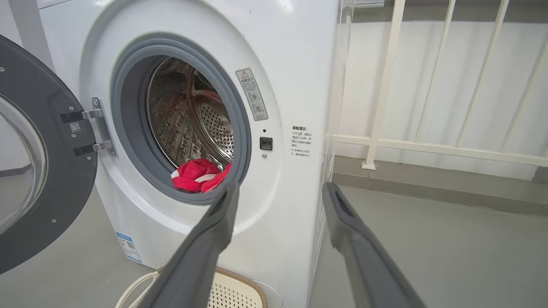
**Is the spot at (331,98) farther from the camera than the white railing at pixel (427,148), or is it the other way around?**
The white railing at pixel (427,148)

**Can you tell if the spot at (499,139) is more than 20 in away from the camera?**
Yes

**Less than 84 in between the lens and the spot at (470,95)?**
Yes

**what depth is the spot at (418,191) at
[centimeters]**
105.9 cm

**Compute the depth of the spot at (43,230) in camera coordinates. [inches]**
16.4 in

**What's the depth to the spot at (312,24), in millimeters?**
254 mm

